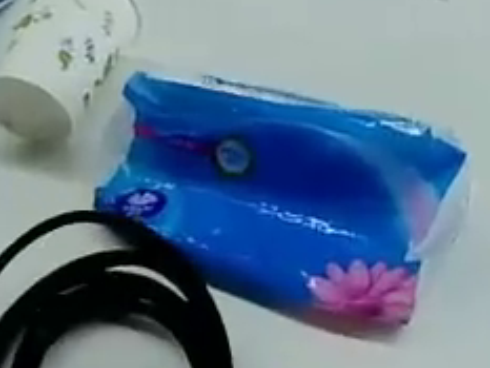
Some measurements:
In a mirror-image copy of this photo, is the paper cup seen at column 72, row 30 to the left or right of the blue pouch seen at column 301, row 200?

Right

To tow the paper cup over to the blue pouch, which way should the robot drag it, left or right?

Right

